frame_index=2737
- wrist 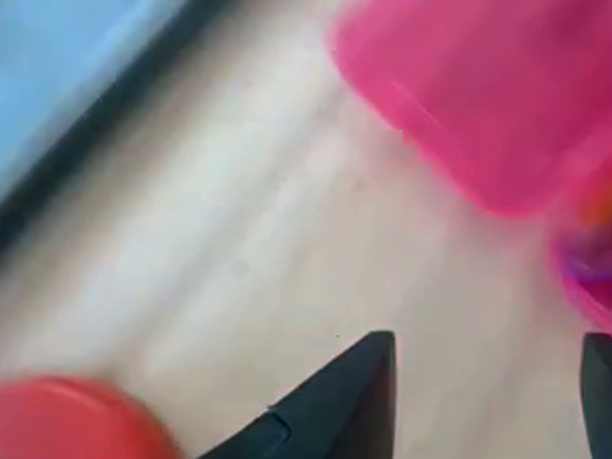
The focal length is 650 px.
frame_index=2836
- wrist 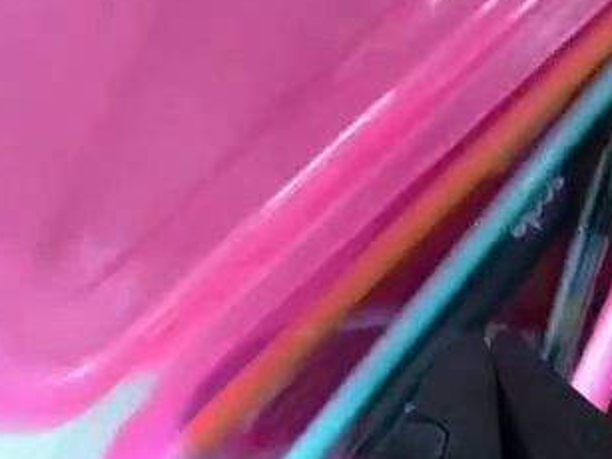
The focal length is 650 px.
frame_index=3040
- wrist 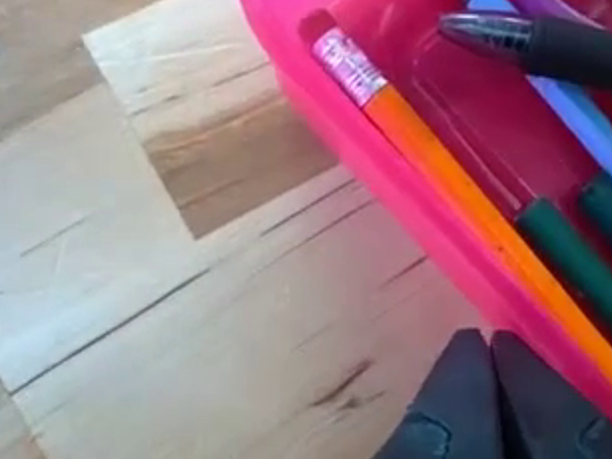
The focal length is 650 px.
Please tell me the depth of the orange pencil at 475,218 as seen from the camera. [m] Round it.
0.11 m
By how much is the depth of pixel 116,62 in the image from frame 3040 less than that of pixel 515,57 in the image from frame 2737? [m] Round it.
0.21 m
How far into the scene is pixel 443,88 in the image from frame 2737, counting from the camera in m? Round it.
0.34 m
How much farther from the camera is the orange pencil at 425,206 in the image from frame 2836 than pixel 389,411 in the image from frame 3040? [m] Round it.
0.03 m
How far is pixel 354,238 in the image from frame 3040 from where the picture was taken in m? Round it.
0.13 m
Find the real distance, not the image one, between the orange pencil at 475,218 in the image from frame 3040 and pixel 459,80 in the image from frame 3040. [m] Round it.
0.03 m
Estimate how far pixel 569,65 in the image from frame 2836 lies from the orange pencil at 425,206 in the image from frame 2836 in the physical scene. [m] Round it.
0.05 m
